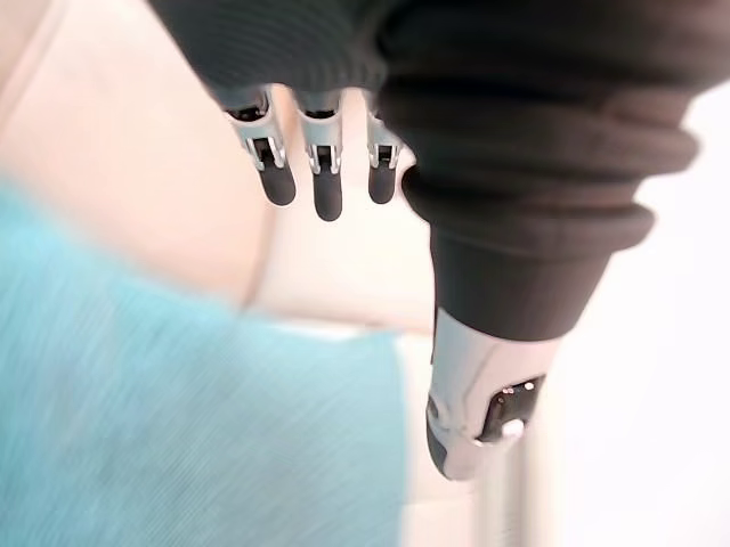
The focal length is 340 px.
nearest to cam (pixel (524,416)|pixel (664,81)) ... pixel (664,81)
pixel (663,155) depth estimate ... 5.1 cm
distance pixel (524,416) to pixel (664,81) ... 6.1 cm
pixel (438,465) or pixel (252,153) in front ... pixel (438,465)
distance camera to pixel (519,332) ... 6.0 cm
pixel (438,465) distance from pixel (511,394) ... 3.6 cm
